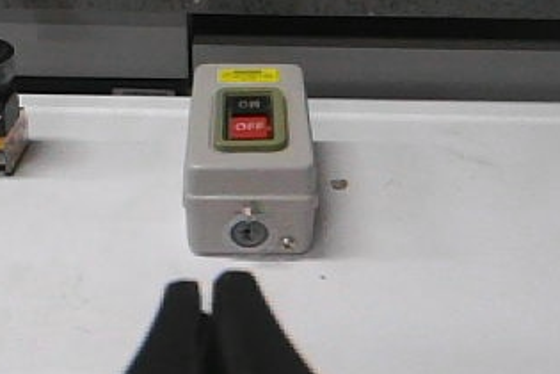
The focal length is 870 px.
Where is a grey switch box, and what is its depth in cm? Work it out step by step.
Location: (249, 155)
Endpoints: (185, 159), (313, 159)
Size in pixels = 313 - 185 = 128 px
Physical size ≈ 5.5 cm
Depth = focal length · physical size / size in pixels = 870 · 5.5 / 128 = 37.4 cm
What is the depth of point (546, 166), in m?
0.459
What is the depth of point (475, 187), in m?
0.442
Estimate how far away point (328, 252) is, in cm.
40.0
